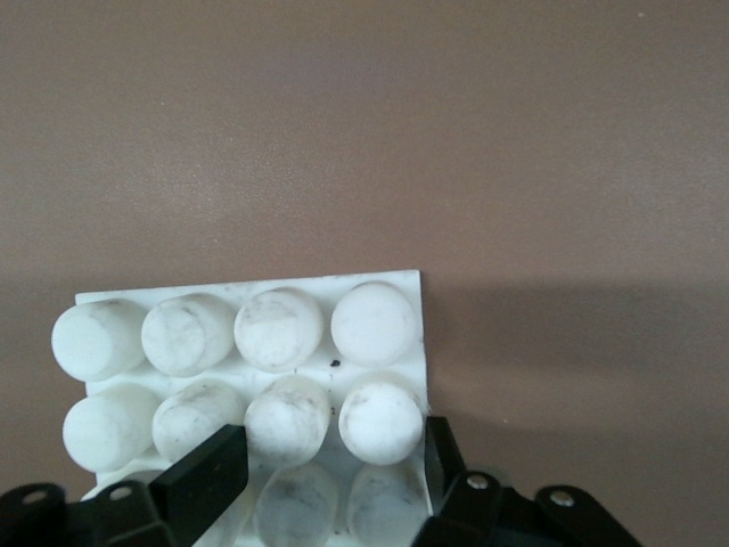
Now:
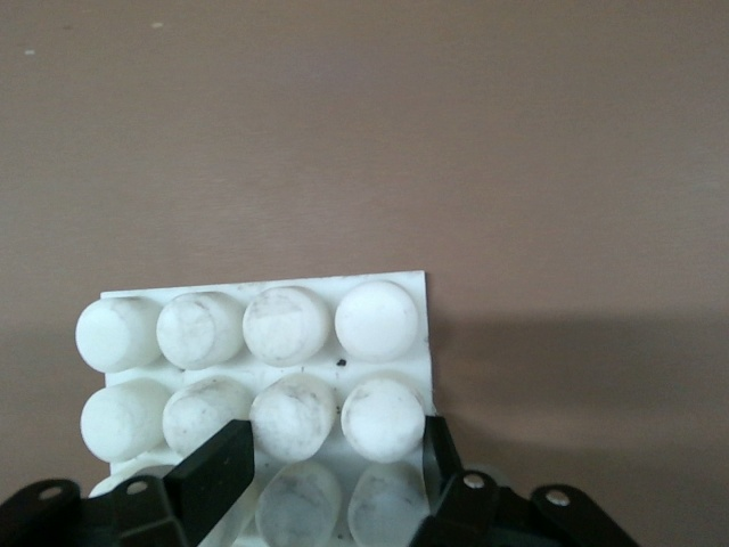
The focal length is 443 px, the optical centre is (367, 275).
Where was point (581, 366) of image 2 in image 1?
[18, 358]
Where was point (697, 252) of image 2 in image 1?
[109, 262]
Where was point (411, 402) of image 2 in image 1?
moved
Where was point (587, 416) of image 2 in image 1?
[22, 402]
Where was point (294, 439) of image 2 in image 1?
moved
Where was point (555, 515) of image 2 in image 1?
on the gripper
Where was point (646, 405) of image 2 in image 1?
[68, 394]
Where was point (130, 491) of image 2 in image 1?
on the gripper
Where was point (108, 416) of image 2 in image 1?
moved
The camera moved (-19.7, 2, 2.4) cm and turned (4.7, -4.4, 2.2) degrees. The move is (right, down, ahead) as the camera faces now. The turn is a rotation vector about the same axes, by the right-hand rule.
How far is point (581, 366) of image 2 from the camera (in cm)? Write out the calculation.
Match in image 1: (18, 358)
Lens distortion: small
Corrected for the turn = (18, 358) rotated by (-4.7, 4.4, -2.2) degrees = (68, 403)
Disparity in x = 68 - 581 = -513 px
Pixels from centre = 68 - 367 = -299 px
Depth = (focal length * move right - pixels from centre * move ahead) / disparity = (443 * (-19.7) - (-299) * 2.4) / (-513) = (-8727.1 - (-717.6)) / (-513) = -8009.5 / (-513) = 15.6 cm
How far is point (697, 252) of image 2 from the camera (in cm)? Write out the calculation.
Match in image 1: (109, 262)
Lens distortion: small
Corrected for the turn = (109, 262) rotated by (-4.7, 4.4, -2.2) degrees = (153, 307)
Disparity in x = 153 - 697 = -544 px
Pixels from centre = 153 - 367 = -214 px
Depth = (focal length * move right - pixels from centre * move ahead) / disparity = (443 * (-19.7) - (-214) * 2.4) / (-544) = (-8727.1 - (-513.6)) / (-544) = -8213.5 / (-544) = 15.1 cm
